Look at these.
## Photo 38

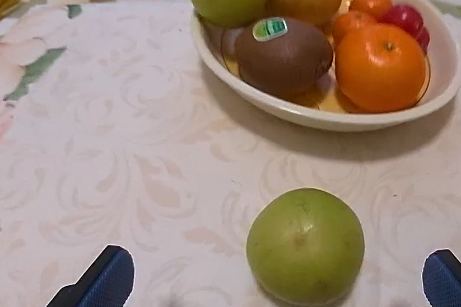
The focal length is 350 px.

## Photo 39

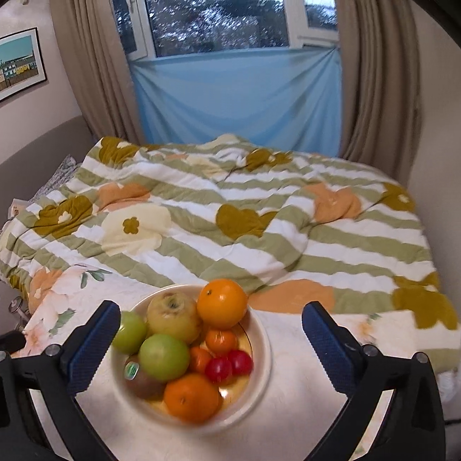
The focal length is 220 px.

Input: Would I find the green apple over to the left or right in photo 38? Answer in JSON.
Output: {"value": "right"}
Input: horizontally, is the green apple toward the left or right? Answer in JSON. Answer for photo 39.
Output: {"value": "left"}
